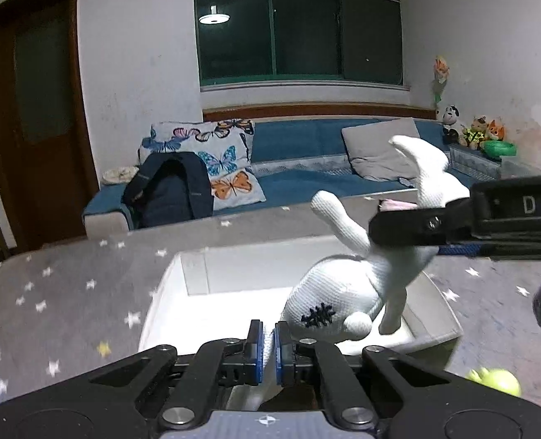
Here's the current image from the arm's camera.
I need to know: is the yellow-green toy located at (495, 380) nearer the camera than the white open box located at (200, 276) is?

yes

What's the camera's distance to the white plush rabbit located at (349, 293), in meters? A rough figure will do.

0.14 m

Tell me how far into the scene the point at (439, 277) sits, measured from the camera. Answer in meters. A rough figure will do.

0.41 m

